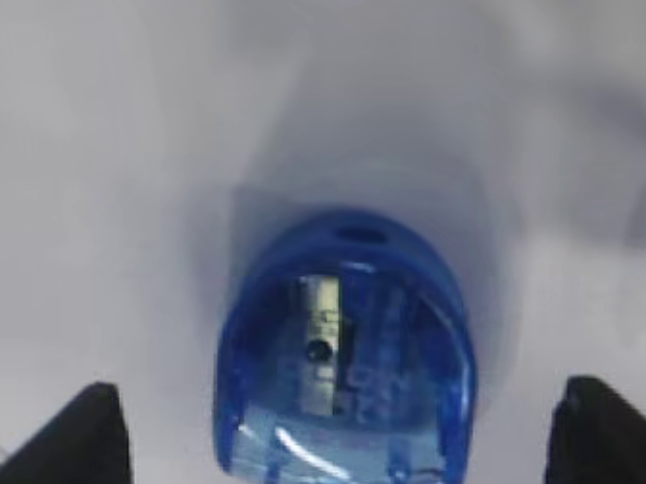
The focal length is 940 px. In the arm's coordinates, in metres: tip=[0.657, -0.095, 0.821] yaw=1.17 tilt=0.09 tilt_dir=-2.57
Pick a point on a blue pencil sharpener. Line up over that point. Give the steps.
Blue pencil sharpener: at (345, 362)
Where the gripper would land: (337, 367)
Error right in the image: about 0.001 m
Error up in the image: about 0.000 m
Image right, in the arm's axes = (cos(yaw), sin(yaw)) = (cos(1.17), sin(1.17)) = (0.390, 0.921)
Image up, in the arm's axes = (-sin(yaw), cos(yaw)) = (-0.921, 0.390)
Move = error right * image right + error up * image up = 0.001 * (0.390, 0.921) + 0.000 * (-0.921, 0.390) = (0.000, 0.001) m
Goal = tip + move = (0.657, -0.095) + (0.000, 0.001) = (0.657, -0.094) m
Length of the move = sqrt(0.000^2 + 0.001^2) = 0.001 m
Lined up before moving (within 0.02 m)? 0.001 < 0.02, so yes
